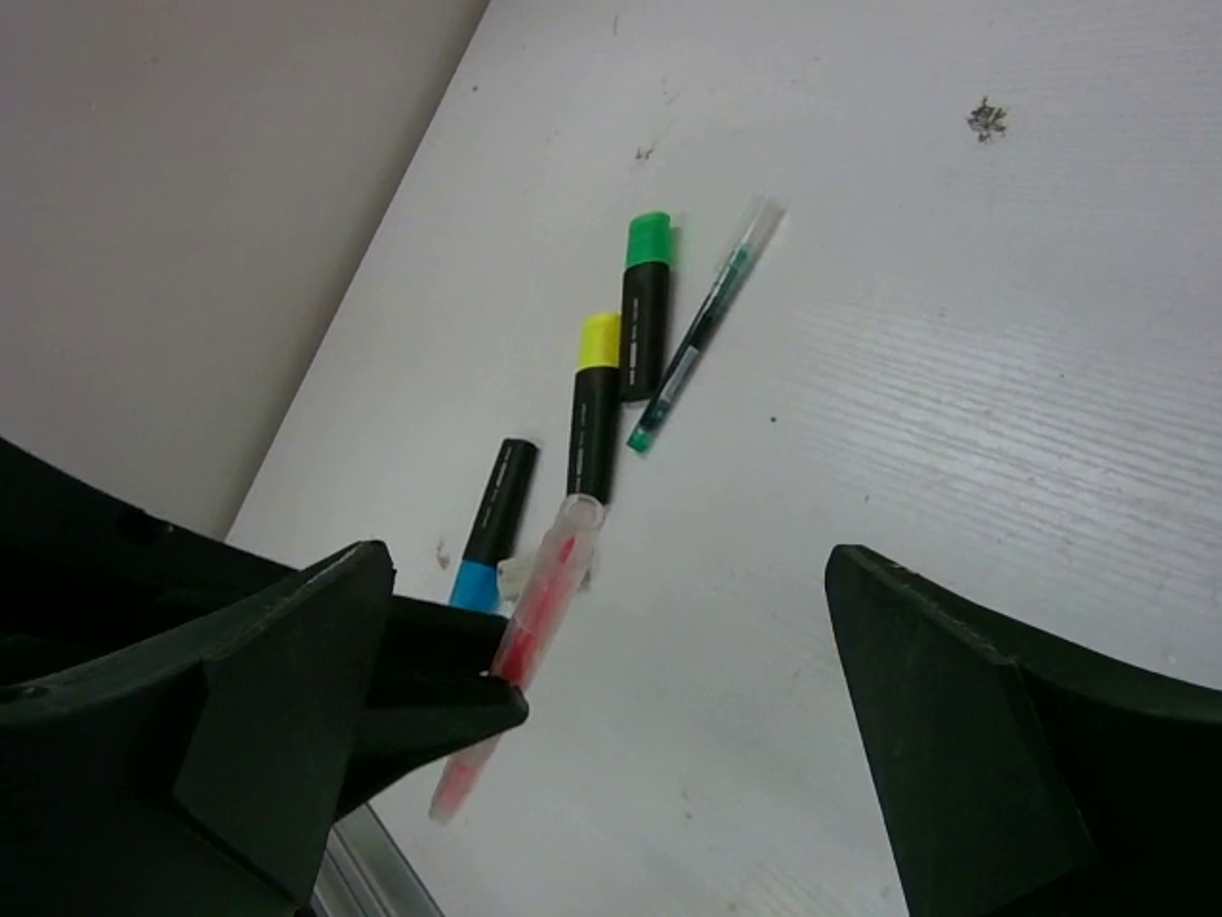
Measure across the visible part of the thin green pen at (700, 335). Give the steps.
Physical span ≈ 14.3 cm
Opposite edges: (636, 451), (775, 201)
Span in the image = √((775 − 636)² + (451 − 201)²) = 286 px
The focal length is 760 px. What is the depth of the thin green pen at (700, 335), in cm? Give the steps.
Distance = focal length × physical span / span in the image = 760 × 14.3 / 286 = 38.0 cm
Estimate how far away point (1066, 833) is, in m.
0.070
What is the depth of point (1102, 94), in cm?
28.6
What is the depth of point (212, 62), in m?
0.550
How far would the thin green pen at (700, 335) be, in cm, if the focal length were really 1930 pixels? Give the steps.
Distance = focal length × physical span / span in the image = 1930 × 14.3 / 286 = 96.5 cm
